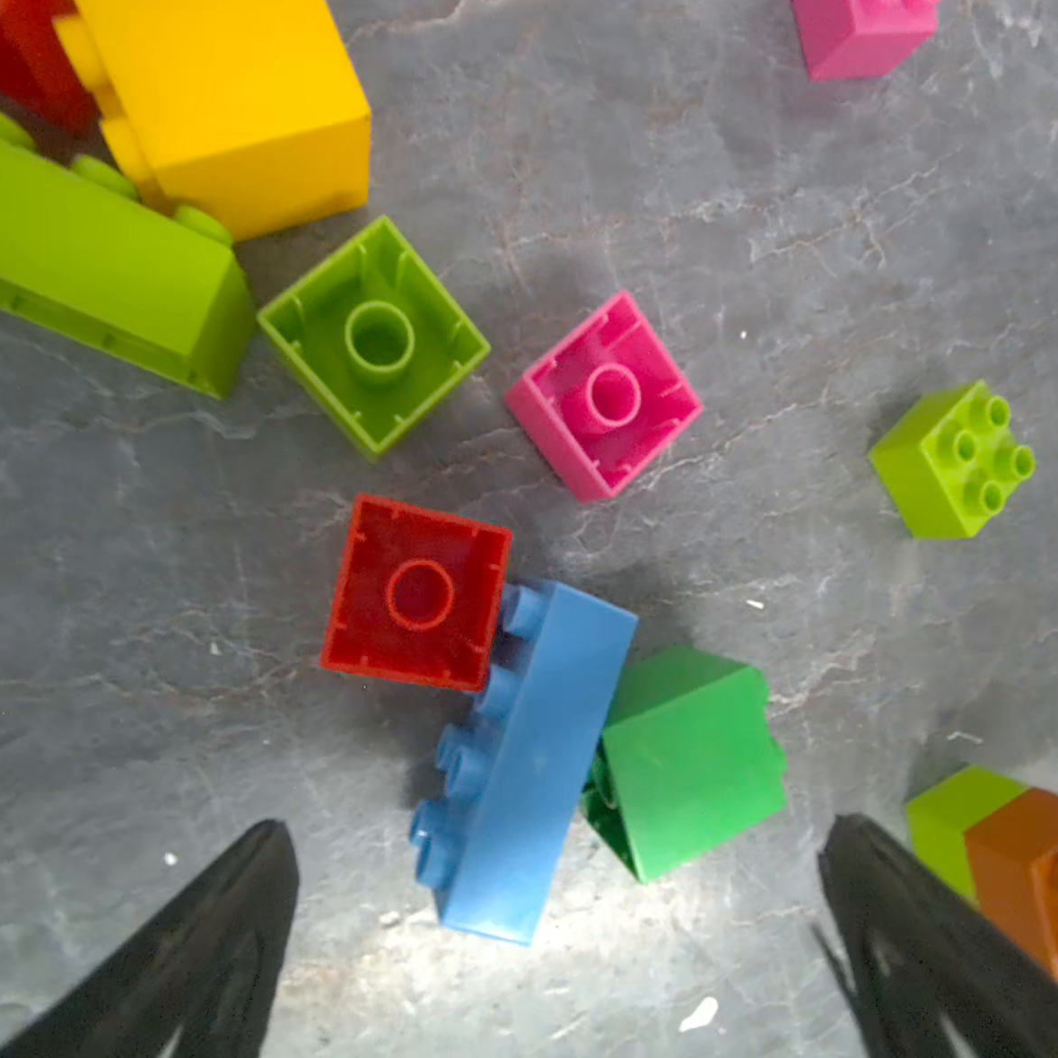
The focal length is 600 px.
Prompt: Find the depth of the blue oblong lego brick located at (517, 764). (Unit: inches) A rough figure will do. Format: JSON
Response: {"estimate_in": 5}

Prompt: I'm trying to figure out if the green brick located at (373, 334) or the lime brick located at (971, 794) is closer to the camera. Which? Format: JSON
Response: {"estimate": "green brick"}

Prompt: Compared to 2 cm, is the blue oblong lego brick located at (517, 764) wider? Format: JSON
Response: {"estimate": true}

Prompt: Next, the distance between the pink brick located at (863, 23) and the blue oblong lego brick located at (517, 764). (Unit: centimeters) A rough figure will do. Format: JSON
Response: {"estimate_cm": 20}

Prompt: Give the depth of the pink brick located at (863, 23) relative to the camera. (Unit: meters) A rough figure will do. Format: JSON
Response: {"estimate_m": 0.17}

